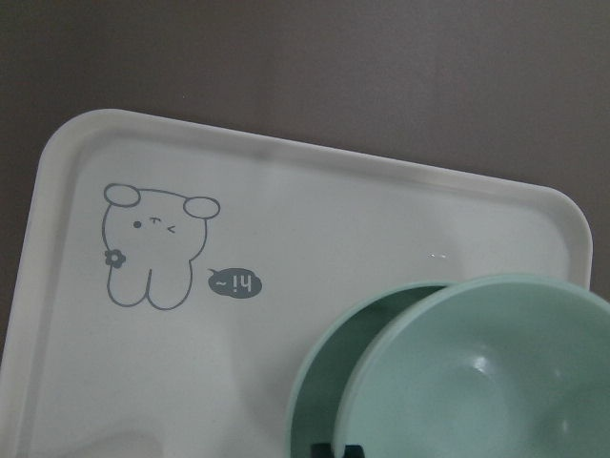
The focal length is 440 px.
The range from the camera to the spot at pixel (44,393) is 0.22 m.
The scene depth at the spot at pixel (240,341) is 0.24 m.
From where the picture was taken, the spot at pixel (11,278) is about 0.22 m away.
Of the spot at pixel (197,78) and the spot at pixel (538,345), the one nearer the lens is the spot at pixel (538,345).
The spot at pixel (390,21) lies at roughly 0.26 m from the camera.
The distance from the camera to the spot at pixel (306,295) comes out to 0.24 m.
